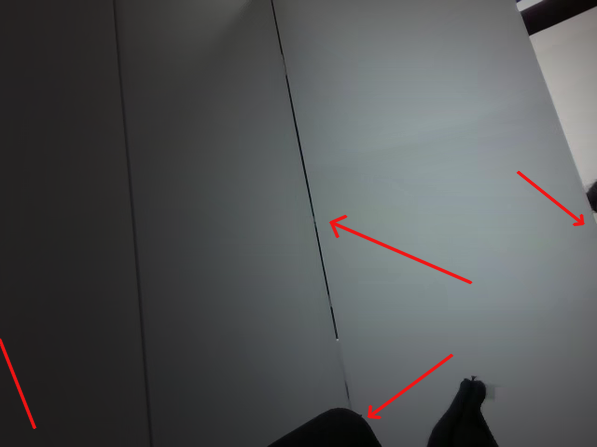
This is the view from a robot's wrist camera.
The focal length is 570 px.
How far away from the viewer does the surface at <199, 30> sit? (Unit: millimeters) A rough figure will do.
840 mm
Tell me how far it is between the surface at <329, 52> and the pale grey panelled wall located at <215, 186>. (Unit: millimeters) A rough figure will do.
453 mm
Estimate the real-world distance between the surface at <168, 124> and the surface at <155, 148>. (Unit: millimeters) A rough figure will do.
51 mm
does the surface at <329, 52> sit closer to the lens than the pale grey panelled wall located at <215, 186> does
no
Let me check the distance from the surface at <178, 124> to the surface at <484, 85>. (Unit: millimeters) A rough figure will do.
515 mm
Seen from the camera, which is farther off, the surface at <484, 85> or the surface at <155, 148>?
the surface at <484, 85>
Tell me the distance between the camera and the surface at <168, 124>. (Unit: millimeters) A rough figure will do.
695 mm
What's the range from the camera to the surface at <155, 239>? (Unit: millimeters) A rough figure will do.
607 mm
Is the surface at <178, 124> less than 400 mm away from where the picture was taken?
no
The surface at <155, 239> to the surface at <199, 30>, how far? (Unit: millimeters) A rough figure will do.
382 mm
